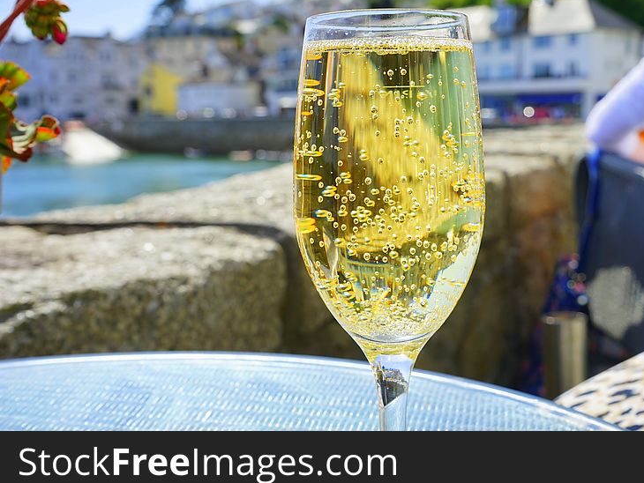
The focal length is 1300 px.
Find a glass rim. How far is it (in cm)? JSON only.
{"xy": [351, 13], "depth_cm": 41.5}
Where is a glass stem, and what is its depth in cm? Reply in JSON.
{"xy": [393, 389], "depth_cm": 40.6}
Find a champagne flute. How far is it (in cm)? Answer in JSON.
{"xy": [389, 178], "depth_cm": 40.7}
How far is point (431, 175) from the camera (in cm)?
41.1
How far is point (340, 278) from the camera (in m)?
0.416
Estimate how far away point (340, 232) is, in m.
0.414
